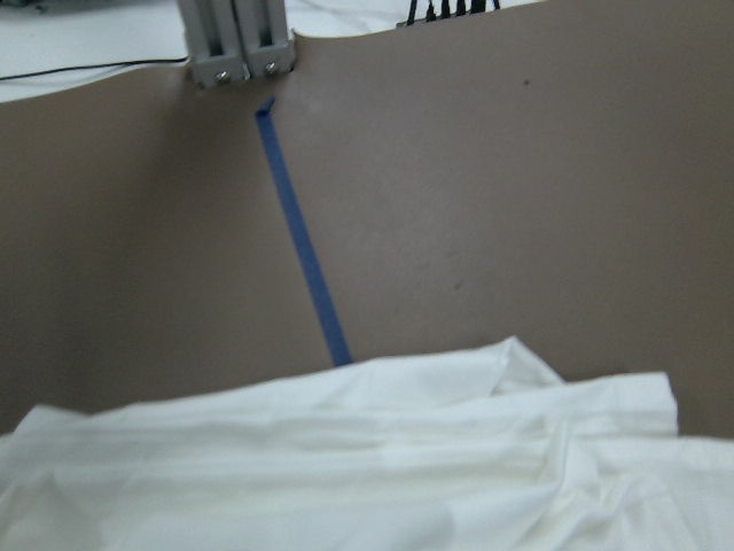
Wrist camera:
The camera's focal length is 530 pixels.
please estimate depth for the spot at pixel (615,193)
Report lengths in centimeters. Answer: 33.0 cm
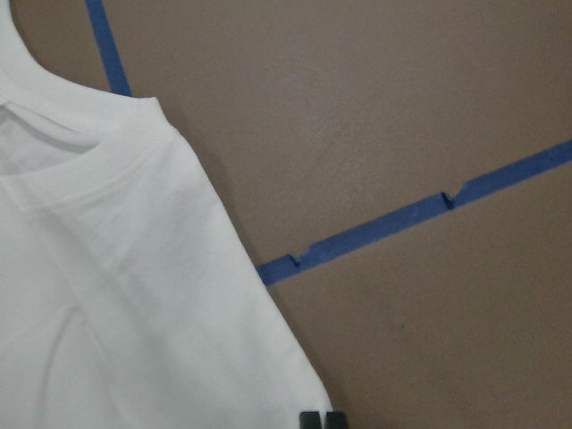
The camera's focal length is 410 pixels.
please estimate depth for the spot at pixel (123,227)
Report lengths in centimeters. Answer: 18.9 cm
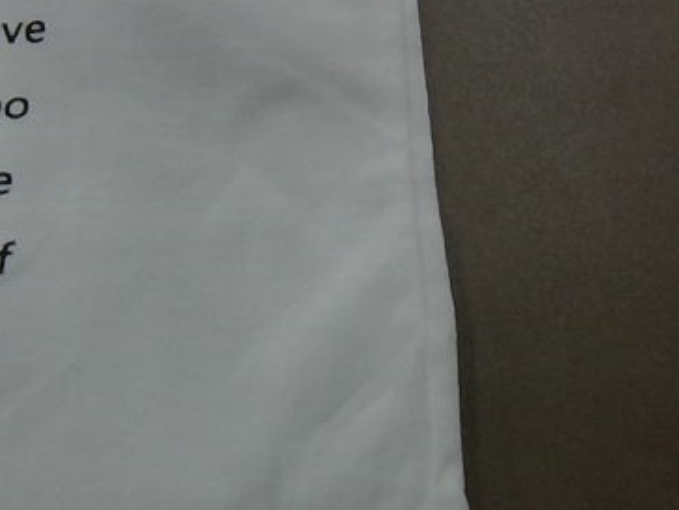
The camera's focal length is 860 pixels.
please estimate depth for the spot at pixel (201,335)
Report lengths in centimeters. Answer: 19.9 cm
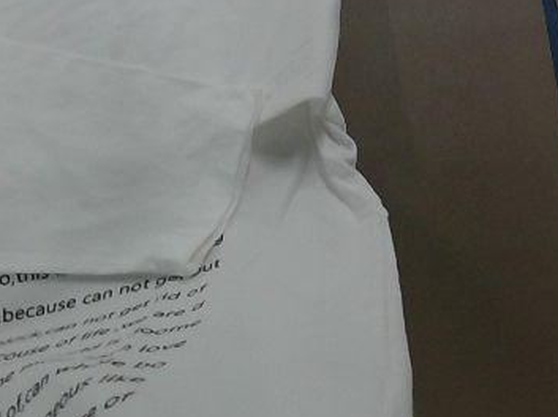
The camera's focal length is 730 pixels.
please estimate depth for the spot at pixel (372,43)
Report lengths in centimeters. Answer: 48.0 cm
